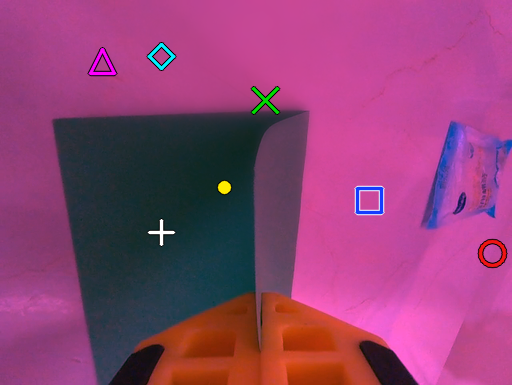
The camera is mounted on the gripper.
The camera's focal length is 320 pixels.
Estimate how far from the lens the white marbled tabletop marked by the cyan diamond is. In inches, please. 4in
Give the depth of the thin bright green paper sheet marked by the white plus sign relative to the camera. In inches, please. 4in
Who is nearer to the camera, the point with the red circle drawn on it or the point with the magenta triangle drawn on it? the point with the magenta triangle drawn on it
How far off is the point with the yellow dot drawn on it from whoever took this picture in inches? 5in
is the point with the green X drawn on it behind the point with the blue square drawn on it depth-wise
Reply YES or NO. NO
